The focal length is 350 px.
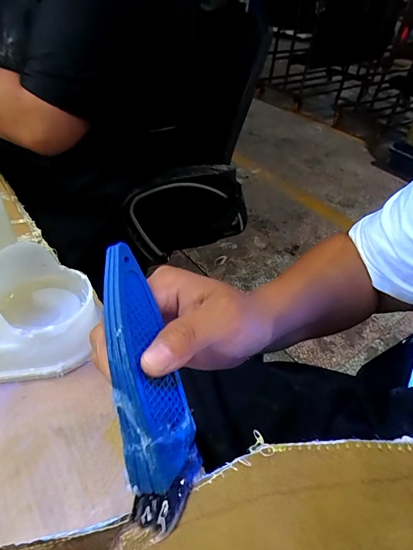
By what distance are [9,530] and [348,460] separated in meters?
0.23

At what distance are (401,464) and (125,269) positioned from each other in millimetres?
152

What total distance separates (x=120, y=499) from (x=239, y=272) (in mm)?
1323

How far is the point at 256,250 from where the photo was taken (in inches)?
66.00

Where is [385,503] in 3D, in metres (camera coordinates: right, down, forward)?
(0.069, 0.089, 0.137)

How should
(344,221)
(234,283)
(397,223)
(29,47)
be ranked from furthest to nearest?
(344,221) → (234,283) → (29,47) → (397,223)

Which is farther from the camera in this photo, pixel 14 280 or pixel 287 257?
pixel 287 257

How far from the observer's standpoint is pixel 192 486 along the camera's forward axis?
171mm

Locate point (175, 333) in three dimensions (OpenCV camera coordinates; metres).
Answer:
(-0.016, 0.030, 0.183)

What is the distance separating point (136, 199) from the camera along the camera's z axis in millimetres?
773

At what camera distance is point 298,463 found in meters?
0.15

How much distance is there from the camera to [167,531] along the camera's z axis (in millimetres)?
157

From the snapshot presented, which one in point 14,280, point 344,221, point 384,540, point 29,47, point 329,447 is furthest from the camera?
point 344,221

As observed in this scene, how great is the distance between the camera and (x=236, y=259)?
1610mm

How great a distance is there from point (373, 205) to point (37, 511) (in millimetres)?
2452

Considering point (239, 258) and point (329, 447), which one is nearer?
point (329, 447)

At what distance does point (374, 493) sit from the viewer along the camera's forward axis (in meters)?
0.14

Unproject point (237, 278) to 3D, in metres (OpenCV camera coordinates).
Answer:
(0.136, 0.014, 1.524)

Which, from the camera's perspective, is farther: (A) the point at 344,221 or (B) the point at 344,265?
(A) the point at 344,221

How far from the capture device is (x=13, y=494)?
0.25 m

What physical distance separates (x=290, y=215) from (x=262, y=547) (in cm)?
191.7

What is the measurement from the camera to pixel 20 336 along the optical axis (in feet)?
0.93

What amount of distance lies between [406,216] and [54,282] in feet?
1.08
